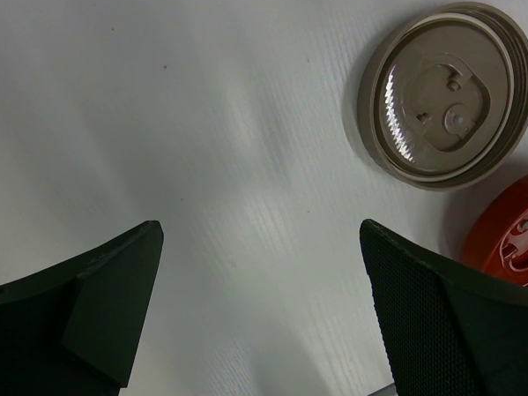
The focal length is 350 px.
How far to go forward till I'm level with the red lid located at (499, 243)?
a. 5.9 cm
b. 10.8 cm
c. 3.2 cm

c

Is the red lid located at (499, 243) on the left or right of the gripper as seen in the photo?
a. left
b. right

b

